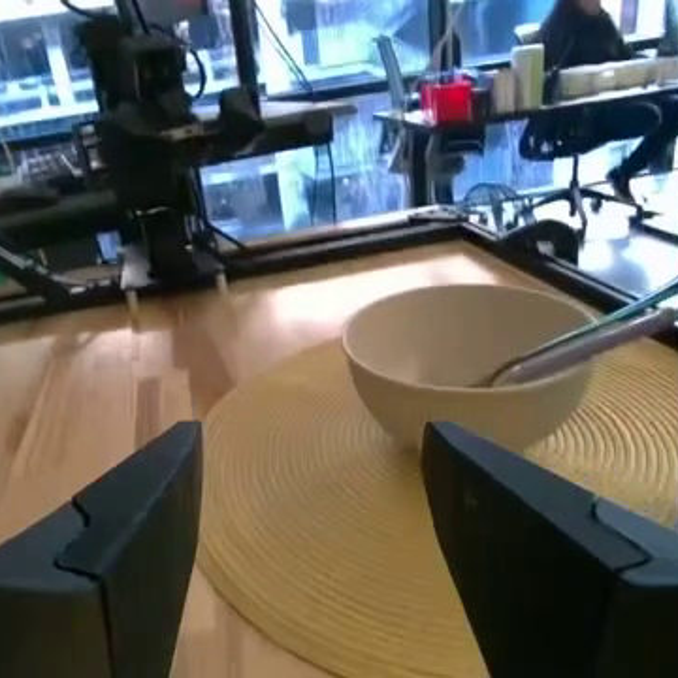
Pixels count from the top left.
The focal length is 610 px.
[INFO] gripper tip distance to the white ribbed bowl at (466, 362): 34.5 cm
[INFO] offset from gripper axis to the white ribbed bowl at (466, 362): right: 13.2 cm and down: 10.9 cm
